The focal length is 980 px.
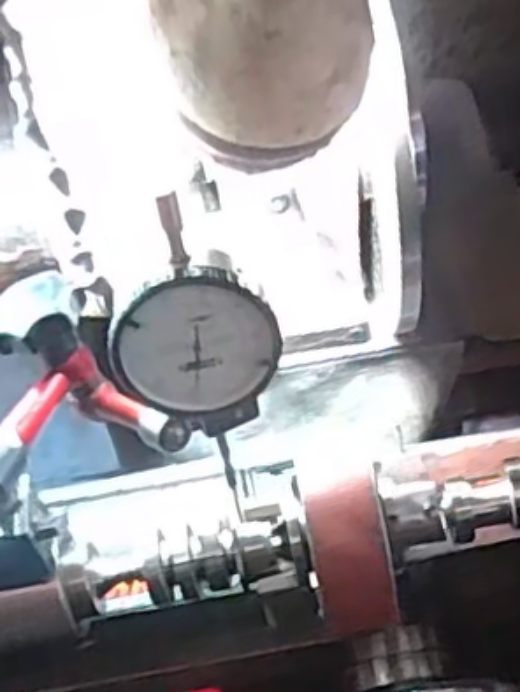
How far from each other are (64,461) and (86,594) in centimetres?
20.2

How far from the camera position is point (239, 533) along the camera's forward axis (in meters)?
0.40

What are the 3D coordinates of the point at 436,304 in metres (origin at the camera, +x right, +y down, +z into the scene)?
(0.099, -0.021, 0.554)

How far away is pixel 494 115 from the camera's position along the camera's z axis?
0.83 meters

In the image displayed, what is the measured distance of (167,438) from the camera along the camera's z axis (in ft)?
1.19

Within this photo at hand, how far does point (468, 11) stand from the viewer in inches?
30.08

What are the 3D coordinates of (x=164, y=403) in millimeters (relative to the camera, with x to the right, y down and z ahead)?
(-33, 21, 347)

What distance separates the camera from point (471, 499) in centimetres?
39.9

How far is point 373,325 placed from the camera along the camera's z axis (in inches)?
21.62

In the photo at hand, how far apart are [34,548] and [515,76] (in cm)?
60.0

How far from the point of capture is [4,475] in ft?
1.17

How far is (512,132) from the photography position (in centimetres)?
85.1

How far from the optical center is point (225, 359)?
34.2 centimetres

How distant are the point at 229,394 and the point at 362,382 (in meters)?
0.23

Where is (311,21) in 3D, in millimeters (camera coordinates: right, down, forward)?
(16, -93, 312)
